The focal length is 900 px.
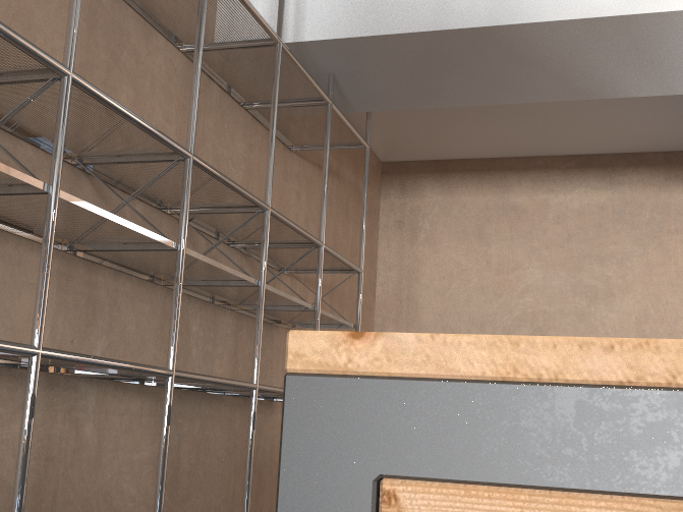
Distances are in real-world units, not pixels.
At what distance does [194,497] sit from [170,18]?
165 centimetres

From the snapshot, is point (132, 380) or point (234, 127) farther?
point (234, 127)

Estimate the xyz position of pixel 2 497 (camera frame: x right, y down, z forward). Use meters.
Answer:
(-0.83, 0.59, 2.20)

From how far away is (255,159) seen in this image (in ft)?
12.4

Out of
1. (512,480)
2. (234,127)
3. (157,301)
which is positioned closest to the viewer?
(512,480)

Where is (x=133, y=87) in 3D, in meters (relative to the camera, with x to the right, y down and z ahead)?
(-0.65, -0.53, 2.82)

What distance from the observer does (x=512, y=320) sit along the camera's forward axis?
535cm

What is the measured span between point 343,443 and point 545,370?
0.37 feet

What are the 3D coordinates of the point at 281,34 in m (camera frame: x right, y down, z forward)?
(-0.20, -0.74, 3.01)

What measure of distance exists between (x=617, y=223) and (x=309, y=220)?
1955 mm

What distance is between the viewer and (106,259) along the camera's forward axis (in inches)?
103

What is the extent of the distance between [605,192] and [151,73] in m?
3.25

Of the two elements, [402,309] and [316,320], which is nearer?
[316,320]

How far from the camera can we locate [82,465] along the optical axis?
8.31 ft

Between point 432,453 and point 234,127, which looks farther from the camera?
point 234,127

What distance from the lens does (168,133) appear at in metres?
3.03

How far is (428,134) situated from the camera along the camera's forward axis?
5215 mm

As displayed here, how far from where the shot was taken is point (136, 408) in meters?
2.82

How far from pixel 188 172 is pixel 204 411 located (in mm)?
1220

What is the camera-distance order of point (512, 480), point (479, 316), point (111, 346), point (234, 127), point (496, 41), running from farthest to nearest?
point (479, 316) → point (234, 127) → point (496, 41) → point (111, 346) → point (512, 480)

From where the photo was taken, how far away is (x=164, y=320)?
3.00m

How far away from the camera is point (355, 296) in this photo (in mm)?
5197

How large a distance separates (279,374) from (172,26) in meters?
1.64
